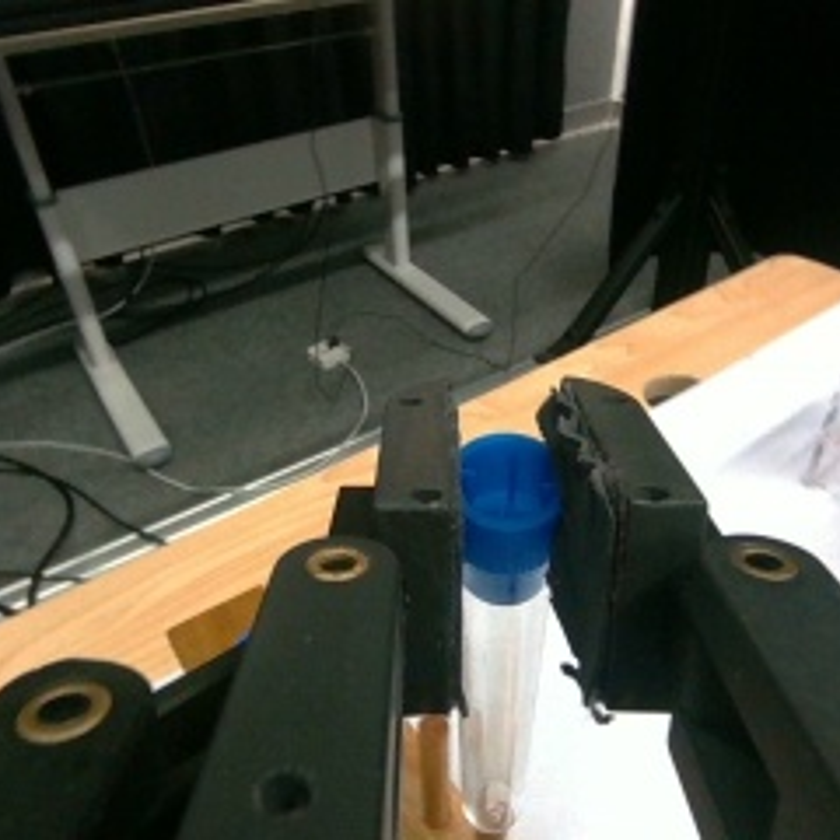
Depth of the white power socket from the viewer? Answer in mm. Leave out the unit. 1630
